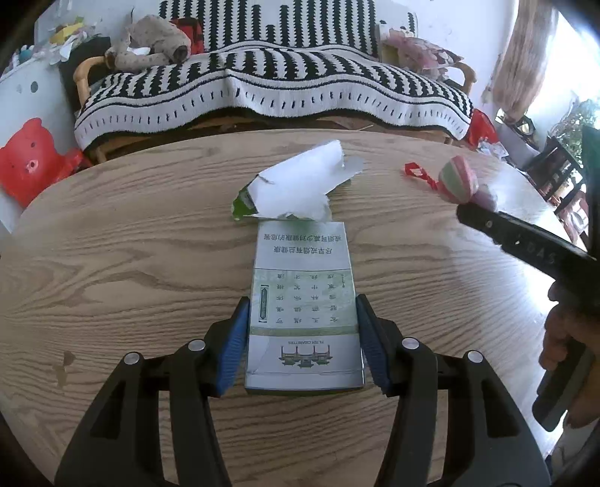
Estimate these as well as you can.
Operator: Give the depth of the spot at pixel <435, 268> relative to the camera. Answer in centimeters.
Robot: Estimated at 18.0 cm.
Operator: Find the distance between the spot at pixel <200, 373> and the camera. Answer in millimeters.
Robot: I'd say 63 mm.
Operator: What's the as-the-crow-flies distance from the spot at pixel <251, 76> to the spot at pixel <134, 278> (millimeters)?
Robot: Estimated: 650 mm.
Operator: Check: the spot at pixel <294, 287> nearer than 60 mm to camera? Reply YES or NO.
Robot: NO
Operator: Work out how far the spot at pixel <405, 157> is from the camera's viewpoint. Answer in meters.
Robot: 0.285 m or so.
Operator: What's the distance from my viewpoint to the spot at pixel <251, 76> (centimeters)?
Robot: The spot at pixel <251, 76> sits about 53.8 cm away.
